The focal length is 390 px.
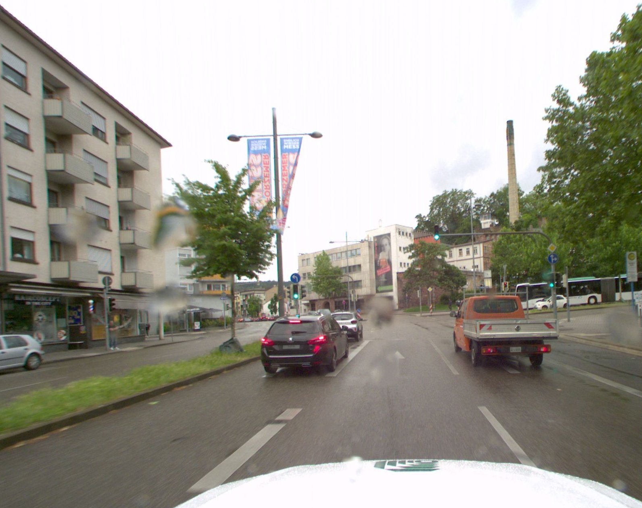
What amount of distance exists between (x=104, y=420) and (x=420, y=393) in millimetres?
5094

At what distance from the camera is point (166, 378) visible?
8980 millimetres

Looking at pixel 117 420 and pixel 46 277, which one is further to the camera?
pixel 46 277

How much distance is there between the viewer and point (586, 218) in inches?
541

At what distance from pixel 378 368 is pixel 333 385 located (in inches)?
92.5

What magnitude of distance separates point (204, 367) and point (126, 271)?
23.9 meters

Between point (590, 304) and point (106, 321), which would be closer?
point (106, 321)

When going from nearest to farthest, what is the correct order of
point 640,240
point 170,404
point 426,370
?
point 170,404 < point 426,370 < point 640,240

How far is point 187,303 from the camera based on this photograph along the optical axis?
48543 mm

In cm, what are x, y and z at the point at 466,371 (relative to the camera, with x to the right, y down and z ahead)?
(362, 284, 897)

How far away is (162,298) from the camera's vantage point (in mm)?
35045

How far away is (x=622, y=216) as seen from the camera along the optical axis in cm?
1398

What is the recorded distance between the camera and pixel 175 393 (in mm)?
8316

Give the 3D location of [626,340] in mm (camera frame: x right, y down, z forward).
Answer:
(10730, 2899, 11707)

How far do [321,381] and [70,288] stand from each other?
2225cm

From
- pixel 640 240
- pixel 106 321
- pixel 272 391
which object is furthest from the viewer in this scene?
pixel 640 240

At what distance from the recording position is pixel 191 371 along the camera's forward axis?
9964 mm

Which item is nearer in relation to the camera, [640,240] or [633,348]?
[633,348]

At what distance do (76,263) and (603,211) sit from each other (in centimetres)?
2641

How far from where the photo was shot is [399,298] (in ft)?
246

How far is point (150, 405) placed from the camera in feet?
24.0

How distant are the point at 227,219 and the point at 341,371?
6.89m

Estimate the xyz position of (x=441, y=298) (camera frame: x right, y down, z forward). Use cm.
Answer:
(2066, 720, 6335)
